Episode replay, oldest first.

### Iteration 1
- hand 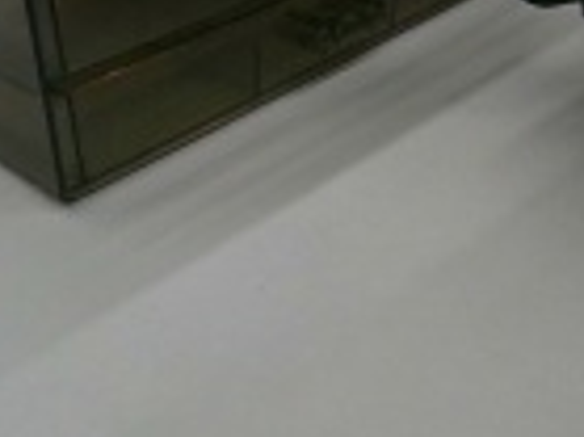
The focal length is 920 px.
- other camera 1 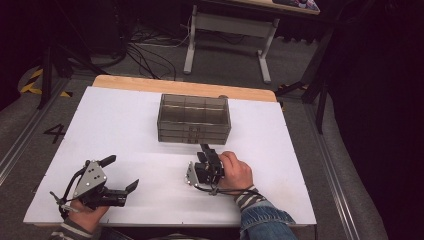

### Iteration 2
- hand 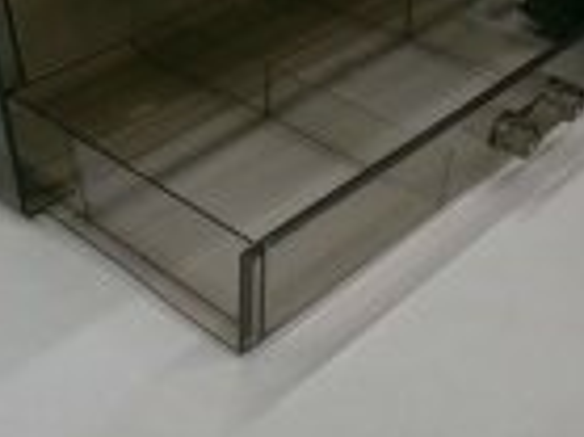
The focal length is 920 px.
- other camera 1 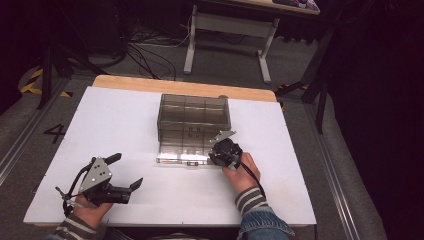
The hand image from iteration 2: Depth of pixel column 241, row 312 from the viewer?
20.3 cm

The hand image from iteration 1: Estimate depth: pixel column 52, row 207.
26.7 cm

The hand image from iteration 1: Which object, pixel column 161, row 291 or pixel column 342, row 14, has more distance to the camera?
pixel column 342, row 14

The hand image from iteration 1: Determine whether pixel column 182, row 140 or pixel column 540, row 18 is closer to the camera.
pixel column 182, row 140

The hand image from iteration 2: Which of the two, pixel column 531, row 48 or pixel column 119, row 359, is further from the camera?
pixel column 531, row 48

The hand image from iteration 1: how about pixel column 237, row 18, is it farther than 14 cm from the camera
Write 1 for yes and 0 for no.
1

